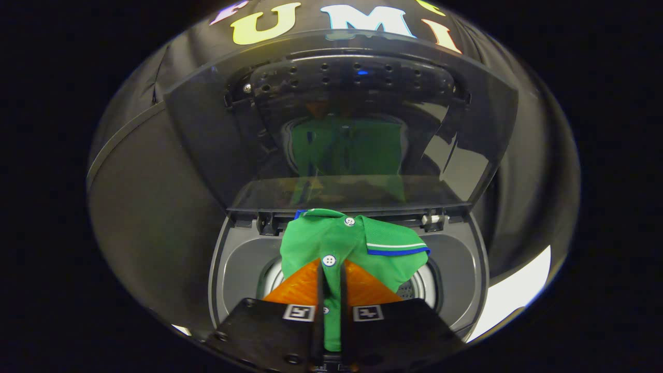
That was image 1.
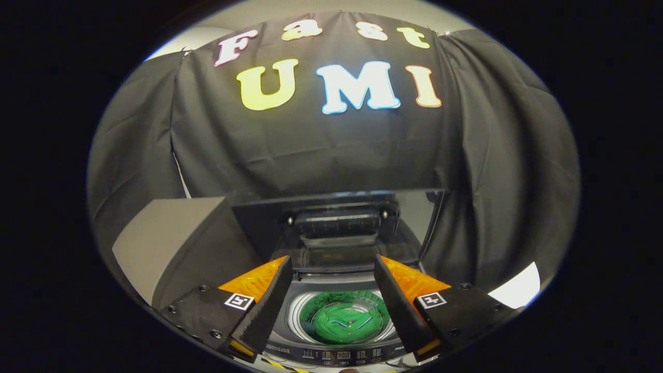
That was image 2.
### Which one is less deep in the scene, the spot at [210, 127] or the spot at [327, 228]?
The spot at [327, 228]

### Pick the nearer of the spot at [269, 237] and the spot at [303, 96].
The spot at [269, 237]

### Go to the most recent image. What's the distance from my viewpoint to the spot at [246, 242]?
29.1 centimeters

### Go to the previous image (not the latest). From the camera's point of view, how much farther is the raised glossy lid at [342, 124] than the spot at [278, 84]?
3.4 centimeters

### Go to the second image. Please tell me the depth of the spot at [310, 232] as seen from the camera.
27.3 centimeters

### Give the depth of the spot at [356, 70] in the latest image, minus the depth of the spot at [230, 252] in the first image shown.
39.0 centimeters

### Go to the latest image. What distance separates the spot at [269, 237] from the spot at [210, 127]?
80.3 centimeters

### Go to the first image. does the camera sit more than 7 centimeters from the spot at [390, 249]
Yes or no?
Yes

